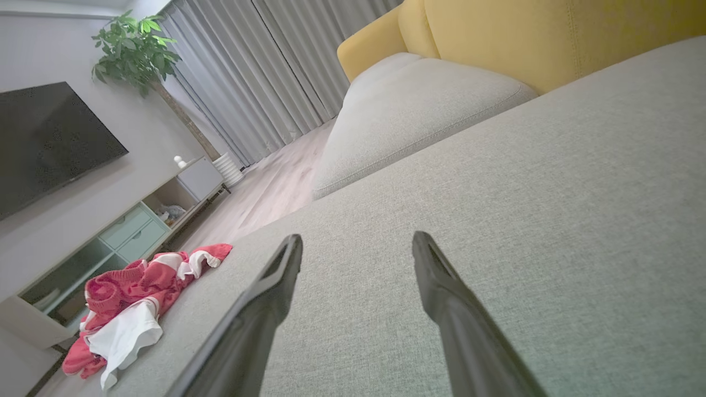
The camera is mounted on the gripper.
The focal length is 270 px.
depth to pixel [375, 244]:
28 cm
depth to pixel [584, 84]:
34 cm
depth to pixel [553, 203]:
21 cm
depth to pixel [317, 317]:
24 cm
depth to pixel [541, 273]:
17 cm
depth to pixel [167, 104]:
315 cm
